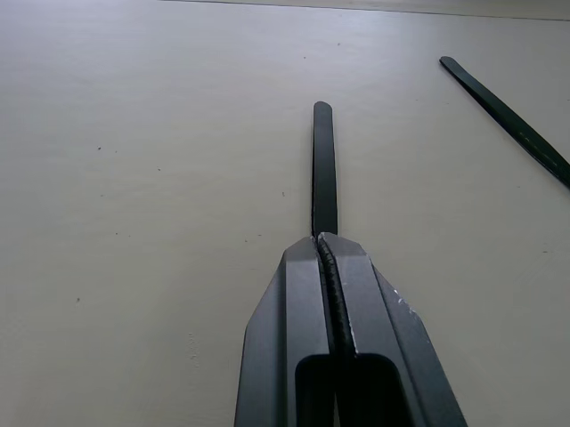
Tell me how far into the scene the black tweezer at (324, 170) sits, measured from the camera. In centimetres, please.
About 12.4 centimetres from the camera.
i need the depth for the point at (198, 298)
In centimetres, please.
It's about 9.0 centimetres away.
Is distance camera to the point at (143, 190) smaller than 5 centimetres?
No
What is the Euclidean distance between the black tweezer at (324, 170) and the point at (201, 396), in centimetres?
Best guess: 8.0 centimetres.
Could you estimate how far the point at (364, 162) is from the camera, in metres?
Looks like 0.129 metres.
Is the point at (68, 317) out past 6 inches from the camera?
No
